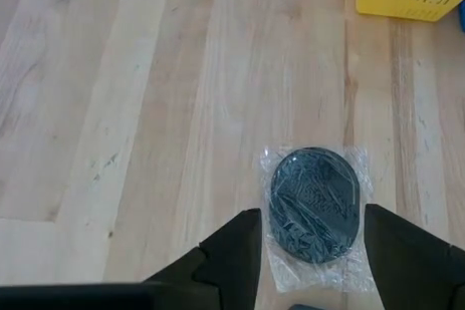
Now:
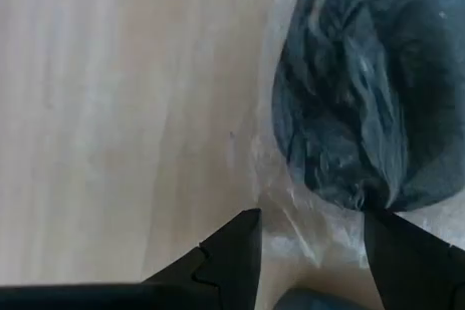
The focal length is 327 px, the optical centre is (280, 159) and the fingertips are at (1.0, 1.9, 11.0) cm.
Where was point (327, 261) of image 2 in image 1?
[309, 291]
